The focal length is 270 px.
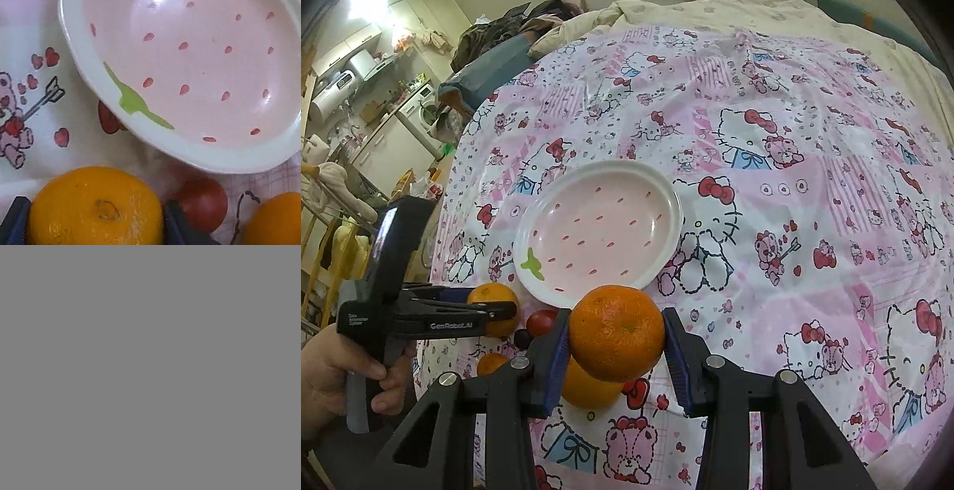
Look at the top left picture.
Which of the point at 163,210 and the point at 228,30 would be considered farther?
the point at 228,30

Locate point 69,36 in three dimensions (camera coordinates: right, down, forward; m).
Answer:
(-0.040, -0.045, 0.131)

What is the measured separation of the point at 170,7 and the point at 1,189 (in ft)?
0.53

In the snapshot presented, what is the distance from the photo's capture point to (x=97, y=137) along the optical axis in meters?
0.14

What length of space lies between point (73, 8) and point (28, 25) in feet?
0.09

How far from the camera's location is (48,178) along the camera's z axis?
134 mm

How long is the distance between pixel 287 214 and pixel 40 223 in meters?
0.14

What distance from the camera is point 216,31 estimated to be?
0.634ft

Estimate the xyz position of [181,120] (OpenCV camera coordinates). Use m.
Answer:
(0.018, -0.001, 0.161)

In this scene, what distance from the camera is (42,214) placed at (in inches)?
3.67

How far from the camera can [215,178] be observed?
169 mm

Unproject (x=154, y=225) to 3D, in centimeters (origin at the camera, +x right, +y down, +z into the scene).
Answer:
(0.3, 4.0, 10.4)

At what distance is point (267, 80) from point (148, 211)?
0.475 feet

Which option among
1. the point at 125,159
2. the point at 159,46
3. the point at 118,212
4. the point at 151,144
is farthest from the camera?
the point at 159,46

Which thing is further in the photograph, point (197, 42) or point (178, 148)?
point (197, 42)

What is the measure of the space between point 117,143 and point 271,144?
0.312 feet

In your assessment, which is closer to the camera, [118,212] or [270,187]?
[118,212]

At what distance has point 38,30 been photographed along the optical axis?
0.14m

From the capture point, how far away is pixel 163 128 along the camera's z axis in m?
0.14

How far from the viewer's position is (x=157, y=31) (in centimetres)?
17.7

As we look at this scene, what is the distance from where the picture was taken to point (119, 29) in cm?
16.6

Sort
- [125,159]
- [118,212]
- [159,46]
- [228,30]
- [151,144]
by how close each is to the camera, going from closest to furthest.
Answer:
[118,212] < [151,144] < [125,159] < [159,46] < [228,30]

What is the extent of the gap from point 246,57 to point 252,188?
0.09 meters
